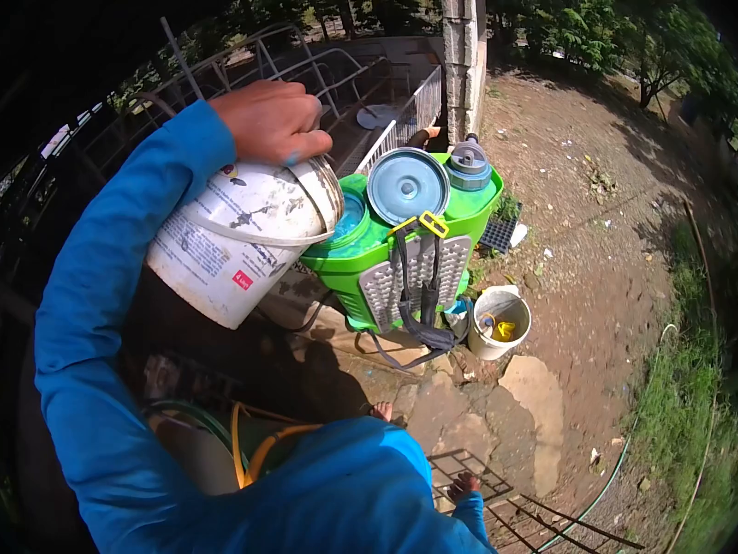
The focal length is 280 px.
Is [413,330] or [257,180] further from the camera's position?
[413,330]

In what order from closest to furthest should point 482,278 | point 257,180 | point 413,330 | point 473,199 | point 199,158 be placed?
point 199,158
point 257,180
point 473,199
point 413,330
point 482,278

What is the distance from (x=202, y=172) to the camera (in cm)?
18.4

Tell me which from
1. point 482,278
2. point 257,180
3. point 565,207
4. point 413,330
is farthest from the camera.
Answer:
point 565,207

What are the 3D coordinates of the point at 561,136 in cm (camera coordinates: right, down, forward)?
(218.8, -164.3, 239.1)

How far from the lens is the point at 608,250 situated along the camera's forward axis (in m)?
1.716

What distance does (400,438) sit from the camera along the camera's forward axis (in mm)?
507

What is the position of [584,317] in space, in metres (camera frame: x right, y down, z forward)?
(1.476, 0.260, 1.509)

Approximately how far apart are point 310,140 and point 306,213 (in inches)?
3.12

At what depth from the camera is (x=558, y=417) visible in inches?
48.25

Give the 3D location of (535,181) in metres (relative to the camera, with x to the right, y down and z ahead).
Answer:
(1.492, -0.878, 2.128)

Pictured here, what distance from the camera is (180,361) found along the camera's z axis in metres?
1.482

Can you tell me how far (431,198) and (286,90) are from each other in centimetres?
29.7

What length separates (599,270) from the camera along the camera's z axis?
1647 millimetres

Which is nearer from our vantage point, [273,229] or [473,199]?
[273,229]

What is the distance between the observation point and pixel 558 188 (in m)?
2.041

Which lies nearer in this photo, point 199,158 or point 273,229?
point 199,158

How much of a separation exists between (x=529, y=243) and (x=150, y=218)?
6.981ft

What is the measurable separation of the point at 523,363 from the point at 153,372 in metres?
2.316

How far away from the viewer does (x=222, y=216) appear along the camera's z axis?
8.77 inches

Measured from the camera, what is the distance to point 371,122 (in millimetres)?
2103

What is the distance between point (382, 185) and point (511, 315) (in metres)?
1.252

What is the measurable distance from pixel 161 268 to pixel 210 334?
1.581m
